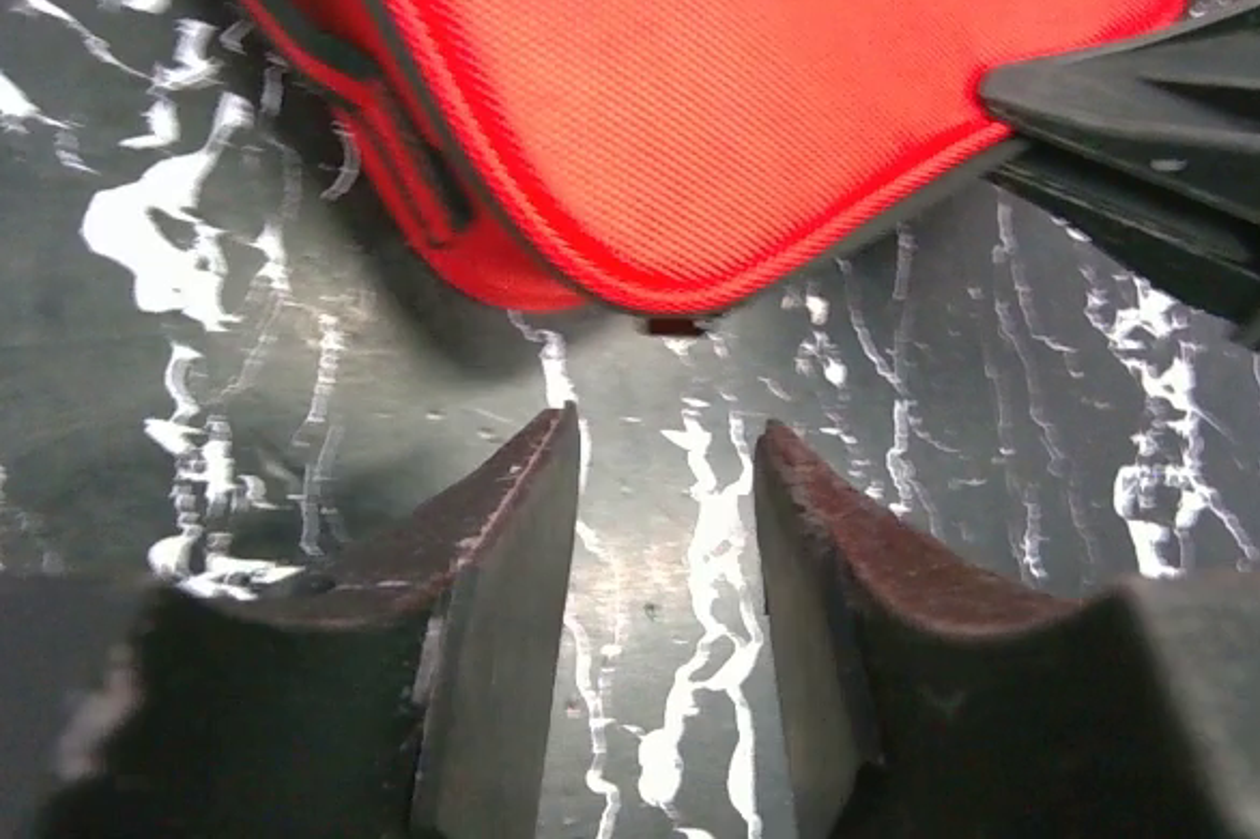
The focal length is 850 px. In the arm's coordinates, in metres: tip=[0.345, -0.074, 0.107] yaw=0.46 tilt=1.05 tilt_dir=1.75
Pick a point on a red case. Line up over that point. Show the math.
Red case: at (641, 54)
Spot straight below the gripper: (520, 431)
Gap right in the picture ≈ -0.007 m (measured in the arm's xy plane; from this camera angle, the point appears right of the landing spot)
Gap up in the picture ≈ 0.067 m
Picture right, in the arm's axes = (cos(yaw), sin(yaw)) = (cos(0.46), sin(0.46)) = (0.896, 0.444)
Picture up, in the arm's axes = (-sin(yaw), cos(yaw)) = (-0.444, 0.896)
Move = gap right · picture right + gap up · picture up = -0.007 · (0.896, 0.444) + 0.067 · (-0.444, 0.896) = (-0.036, 0.057) m
Target = tip + move = (0.345, -0.074) + (-0.036, 0.057) = (0.309, -0.017) m
Length of the move = √((-0.036)² + 0.057²) = 0.067 m
Lined up to begin with (within 0.02 m)? 0.067 ≥ 0.02, so no
